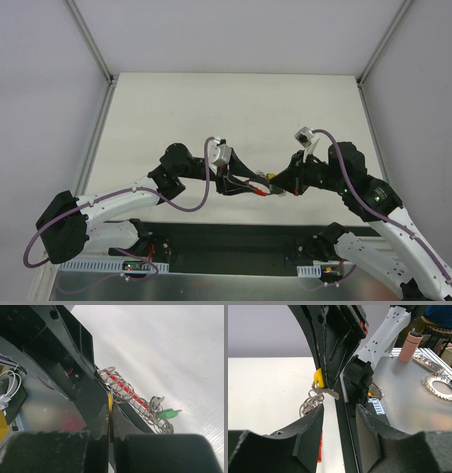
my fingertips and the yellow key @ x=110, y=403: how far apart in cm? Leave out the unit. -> 2.0
